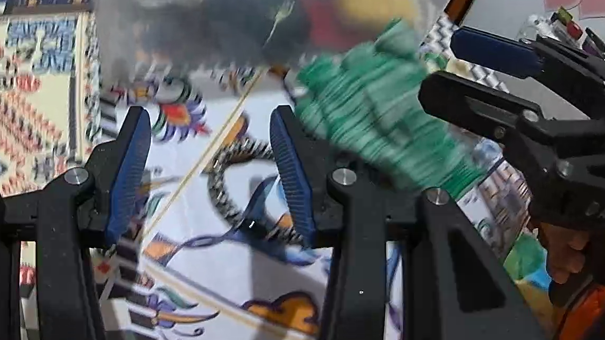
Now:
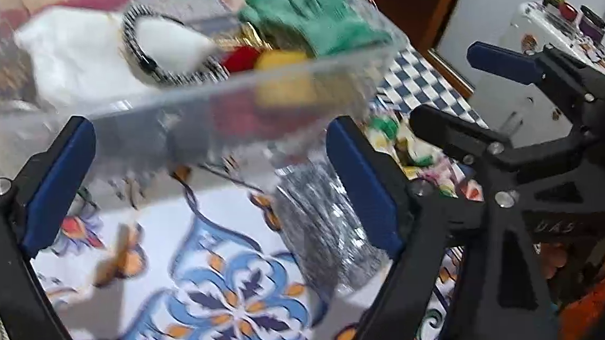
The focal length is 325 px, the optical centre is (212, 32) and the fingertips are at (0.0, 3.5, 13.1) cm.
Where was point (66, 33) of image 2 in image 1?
out of view
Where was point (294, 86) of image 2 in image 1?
out of view
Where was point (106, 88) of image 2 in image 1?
out of view
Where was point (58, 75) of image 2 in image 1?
out of view
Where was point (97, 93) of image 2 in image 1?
out of view
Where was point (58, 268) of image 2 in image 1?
[160, 157]
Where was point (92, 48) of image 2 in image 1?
out of view
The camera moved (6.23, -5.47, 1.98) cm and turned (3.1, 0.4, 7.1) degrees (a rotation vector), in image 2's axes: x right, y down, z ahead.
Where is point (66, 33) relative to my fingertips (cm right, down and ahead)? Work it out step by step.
In image 1: out of view, so can't triangulate
Depth by eye ≈ 18.1 cm
Right of the camera ≈ -8.7 cm
Down from the camera ≈ 0.0 cm
Offset = (right, down, depth) − fingertips = (-8.7, 0.0, 18.1) − (0.0, 3.5, 13.1) = (-8.7, -3.5, 5.0) cm
Is that point where the fingertips would close? no
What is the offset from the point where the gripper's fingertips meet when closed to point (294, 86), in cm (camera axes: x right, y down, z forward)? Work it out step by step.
In image 1: out of view, so can't triangulate
Depth by eye ≈ 16.1 cm
Right of the camera ≈ 4.2 cm
Down from the camera ≈ 2.8 cm
Offset = (right, down, depth) − fingertips = (4.2, 2.8, 16.1) − (0.0, 3.5, 13.1) = (4.2, -0.7, 3.0) cm
Is that point where the fingertips would close? no
